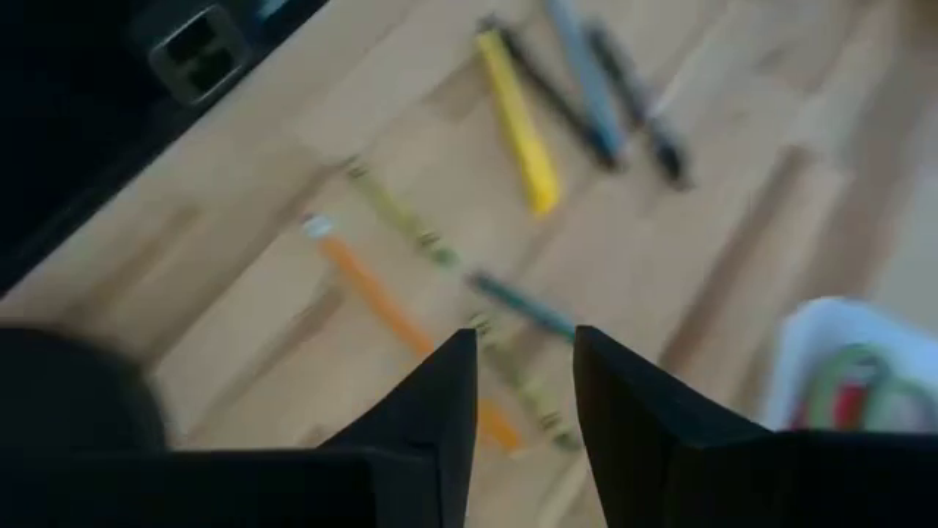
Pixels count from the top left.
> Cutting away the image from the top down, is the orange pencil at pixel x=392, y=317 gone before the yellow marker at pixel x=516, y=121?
no
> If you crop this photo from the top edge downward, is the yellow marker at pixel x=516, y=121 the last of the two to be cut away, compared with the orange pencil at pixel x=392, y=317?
no
